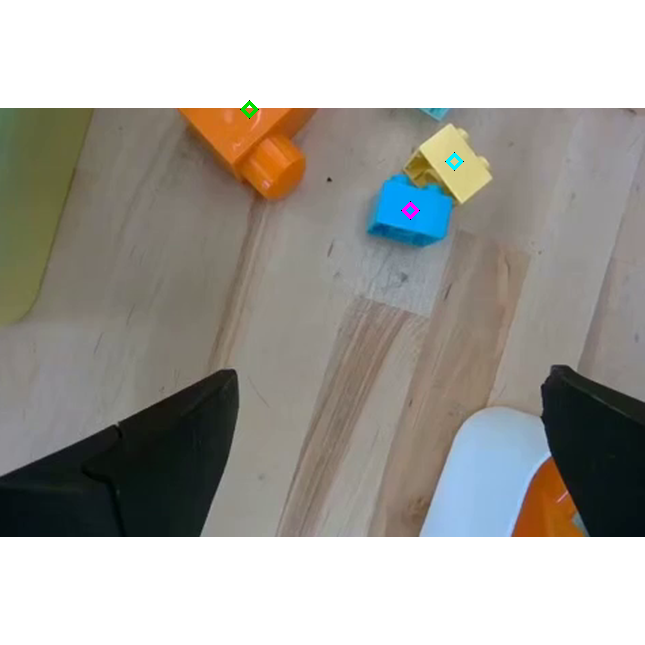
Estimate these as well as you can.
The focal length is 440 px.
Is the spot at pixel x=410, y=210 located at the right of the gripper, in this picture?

Yes.

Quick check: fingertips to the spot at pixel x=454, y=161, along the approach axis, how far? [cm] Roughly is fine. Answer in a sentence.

In the pointing direction, the distance still to close between the jaws and the spot at pixel x=454, y=161 is 11 centimetres.

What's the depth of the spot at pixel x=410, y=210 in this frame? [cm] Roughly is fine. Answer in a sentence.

The camera sees the spot at pixel x=410, y=210 at a depth of 19 centimetres.

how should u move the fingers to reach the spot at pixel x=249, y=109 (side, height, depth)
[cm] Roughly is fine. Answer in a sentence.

The move that takes the tool tip to the spot at pixel x=249, y=109, in its own frame, is 5 centimetres to the left, 7 centimetres up and 10 centimetres forward.

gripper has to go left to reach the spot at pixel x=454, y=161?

No.

